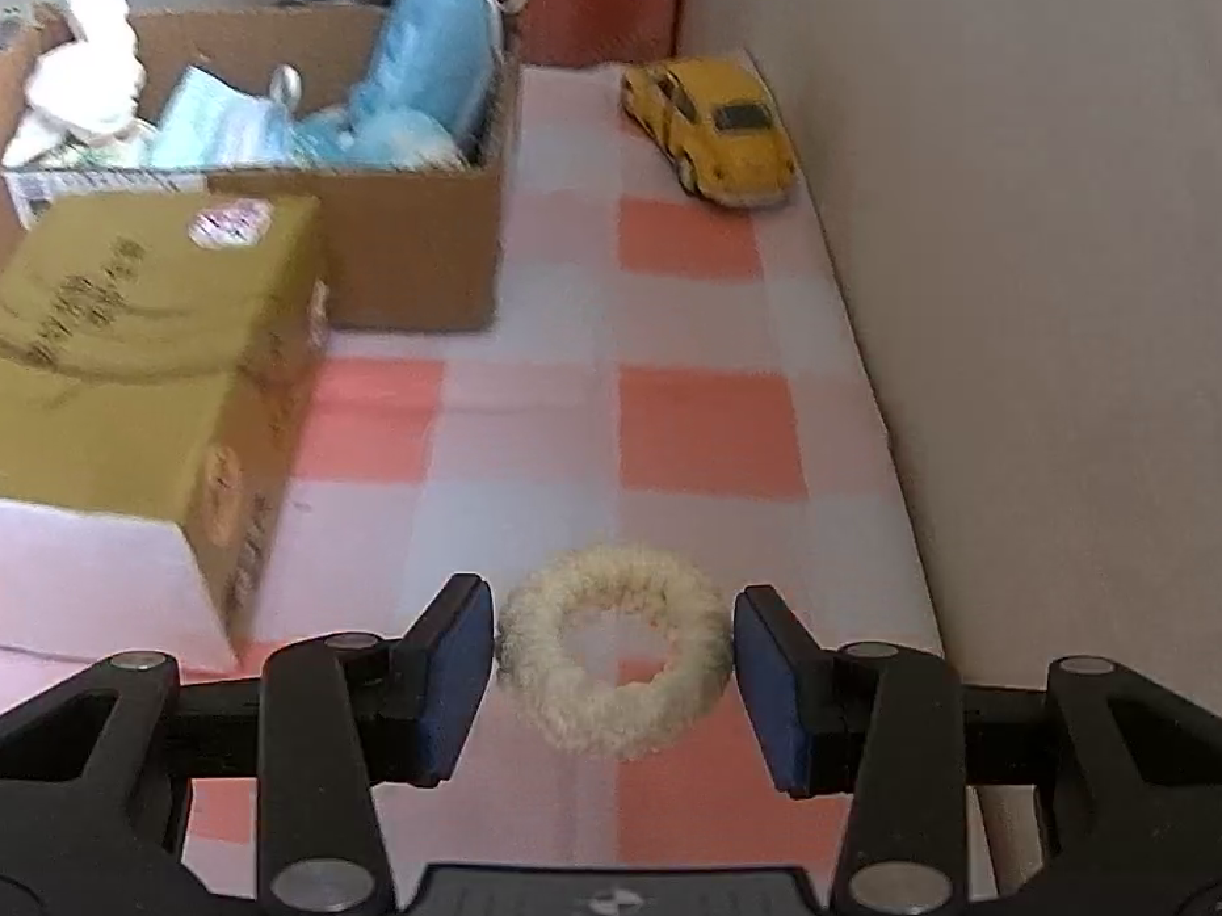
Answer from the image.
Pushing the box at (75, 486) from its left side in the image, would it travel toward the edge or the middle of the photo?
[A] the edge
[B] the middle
[B] the middle
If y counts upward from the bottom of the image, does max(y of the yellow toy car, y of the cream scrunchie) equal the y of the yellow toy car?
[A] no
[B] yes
[B] yes
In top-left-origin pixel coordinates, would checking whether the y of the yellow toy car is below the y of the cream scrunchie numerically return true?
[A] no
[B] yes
[B] yes
